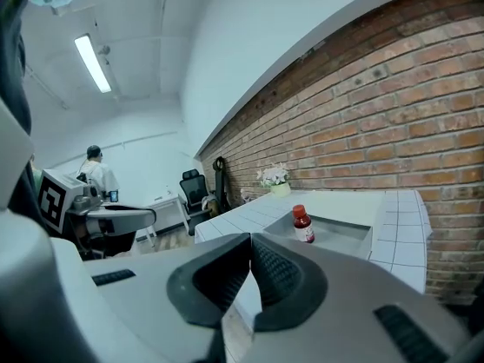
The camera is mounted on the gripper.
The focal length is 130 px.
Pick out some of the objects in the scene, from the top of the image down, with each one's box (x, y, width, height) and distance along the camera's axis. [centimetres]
1. black office chair: [213, 157, 18, 57], 163.3 cm
2. black office chair: [180, 169, 30, 67], 260.3 cm
3. white flower pot: [270, 182, 21, 15], 73.4 cm
4. white desk: [136, 193, 53, 54], 218.6 cm
5. red bottle: [293, 205, 22, 38], 29.4 cm
6. gray tray: [263, 214, 109, 46], 26.6 cm

